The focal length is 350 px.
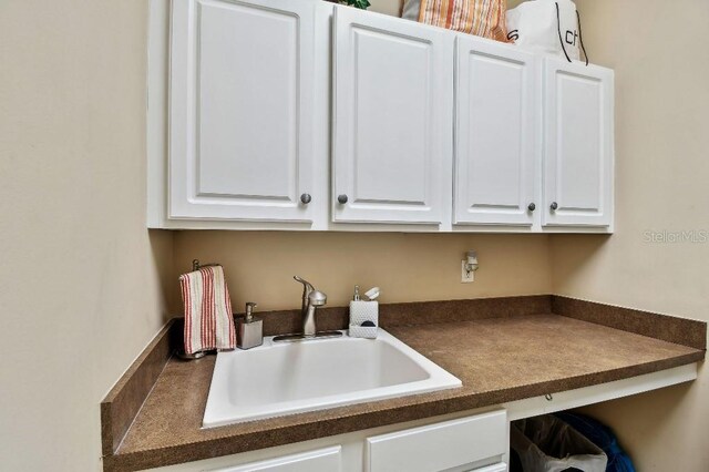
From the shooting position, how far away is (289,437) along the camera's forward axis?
0.76m

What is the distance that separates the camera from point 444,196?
1.28 metres

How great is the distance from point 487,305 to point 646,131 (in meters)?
0.99

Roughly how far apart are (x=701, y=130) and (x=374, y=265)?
131cm

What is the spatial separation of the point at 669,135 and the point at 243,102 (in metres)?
1.60

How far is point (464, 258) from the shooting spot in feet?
5.59

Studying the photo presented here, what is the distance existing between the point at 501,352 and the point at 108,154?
4.14ft

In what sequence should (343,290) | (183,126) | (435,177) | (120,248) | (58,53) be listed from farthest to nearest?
(343,290) → (435,177) → (183,126) → (120,248) → (58,53)

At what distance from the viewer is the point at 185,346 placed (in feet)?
3.67

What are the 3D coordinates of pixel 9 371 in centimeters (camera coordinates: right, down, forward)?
(-38, 15, 39)

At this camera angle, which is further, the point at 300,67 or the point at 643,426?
the point at 643,426

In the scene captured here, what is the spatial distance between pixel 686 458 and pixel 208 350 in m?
1.81

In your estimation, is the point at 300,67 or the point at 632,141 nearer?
the point at 300,67

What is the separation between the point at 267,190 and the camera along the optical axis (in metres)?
1.07

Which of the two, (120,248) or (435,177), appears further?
(435,177)

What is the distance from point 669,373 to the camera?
1260 mm

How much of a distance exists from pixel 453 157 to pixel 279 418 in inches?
39.8

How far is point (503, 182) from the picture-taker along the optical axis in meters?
1.36

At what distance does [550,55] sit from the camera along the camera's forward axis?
1.45 m

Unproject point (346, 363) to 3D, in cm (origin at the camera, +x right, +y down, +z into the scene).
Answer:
(-3, 48, 133)

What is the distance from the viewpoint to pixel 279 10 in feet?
3.50

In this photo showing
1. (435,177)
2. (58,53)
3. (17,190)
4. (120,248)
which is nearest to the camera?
(17,190)

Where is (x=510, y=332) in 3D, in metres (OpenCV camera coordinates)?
(0.66, 0.41, 1.49)
